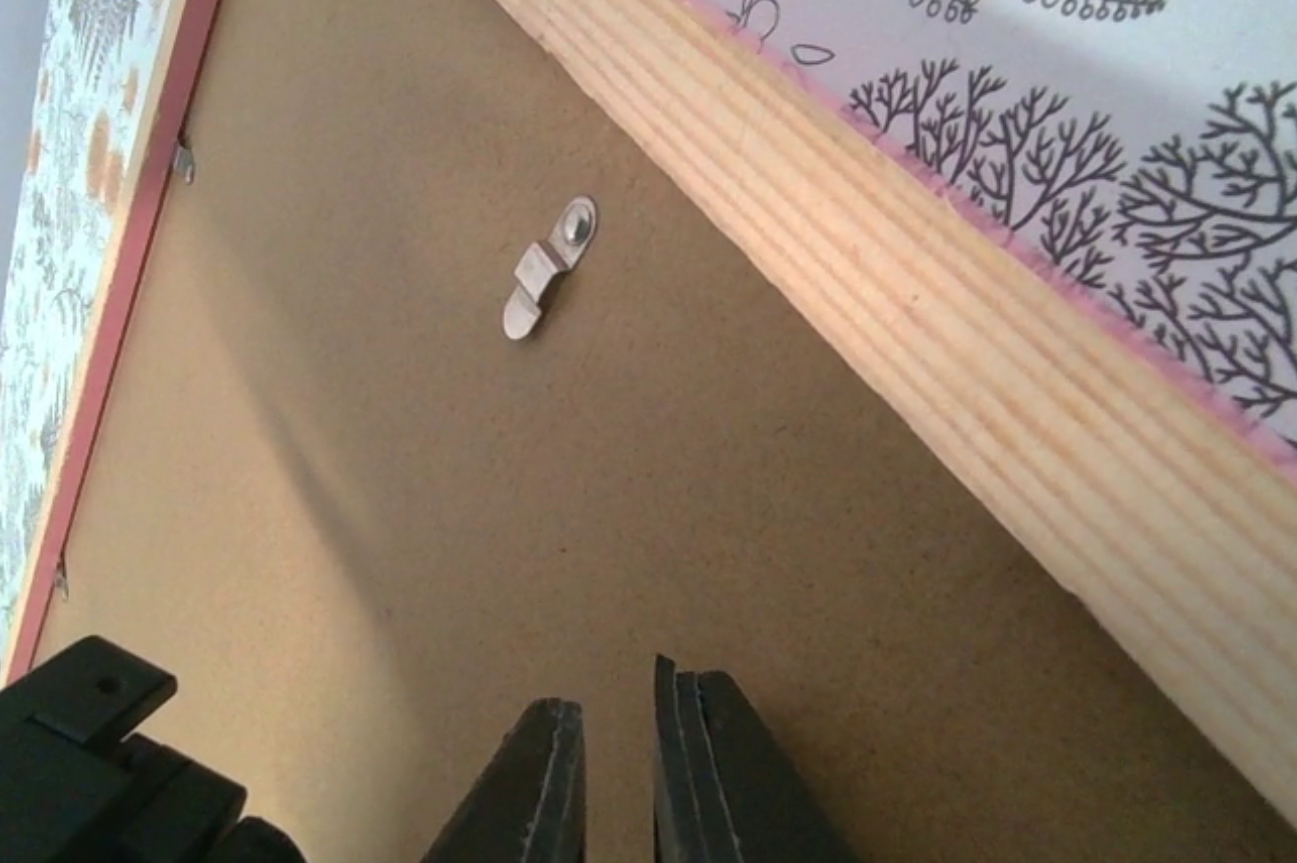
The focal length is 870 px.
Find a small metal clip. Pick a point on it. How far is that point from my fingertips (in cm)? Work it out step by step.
Where the fingertips would meet: at (624, 745), depth ≈ 9.5 cm
Small metal clip: at (551, 257), depth ≈ 13.2 cm
Ahead = object depth - fingertip depth = 13.2 - 9.5 = 3.7 cm
Right of the fingertips ≈ -1.0 cm
Down from the fingertips ≈ -6.1 cm
Straight-line distance = √(ahead² + right² + down²) = √(3.7² + (-1.0)² + (-6.1)²) = 7.2 cm
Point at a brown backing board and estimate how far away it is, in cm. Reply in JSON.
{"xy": [422, 515], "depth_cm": 15.6}
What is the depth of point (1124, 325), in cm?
7.6
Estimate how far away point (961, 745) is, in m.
0.081
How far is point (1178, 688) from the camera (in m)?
0.069
